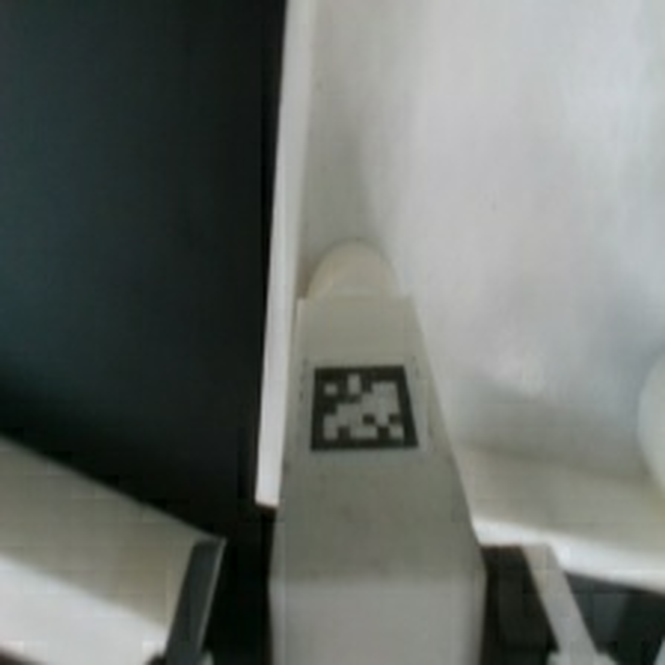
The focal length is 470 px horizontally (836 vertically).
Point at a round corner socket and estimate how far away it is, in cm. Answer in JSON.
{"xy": [351, 268], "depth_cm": 14.8}
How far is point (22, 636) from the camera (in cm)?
14.6
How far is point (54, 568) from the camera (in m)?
0.146
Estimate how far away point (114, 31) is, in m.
0.139
